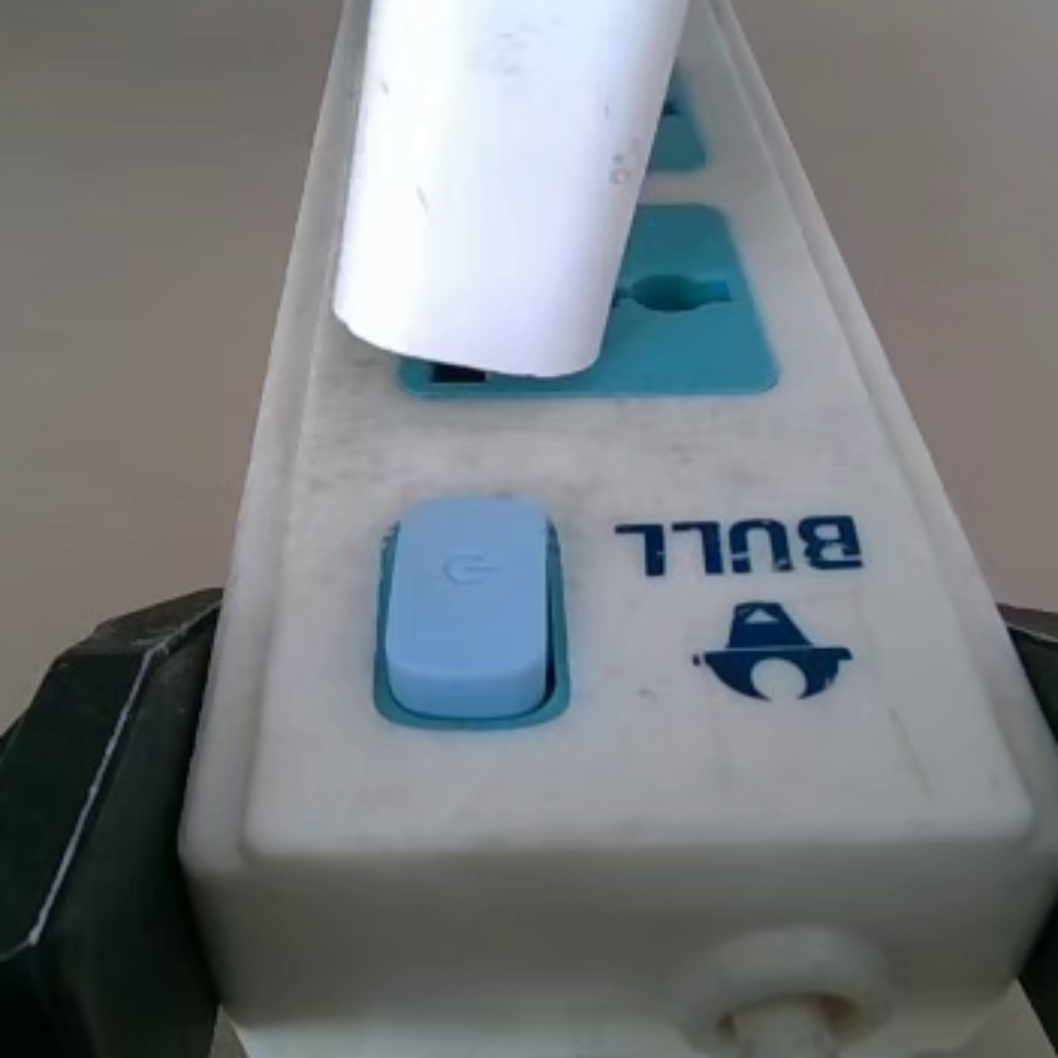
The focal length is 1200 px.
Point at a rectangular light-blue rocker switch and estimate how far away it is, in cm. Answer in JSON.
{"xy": [462, 610], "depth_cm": 7.7}
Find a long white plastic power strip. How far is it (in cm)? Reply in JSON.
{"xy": [616, 697], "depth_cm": 7.6}
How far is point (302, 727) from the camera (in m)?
0.07
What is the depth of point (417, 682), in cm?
7.4
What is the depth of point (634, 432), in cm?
9.3
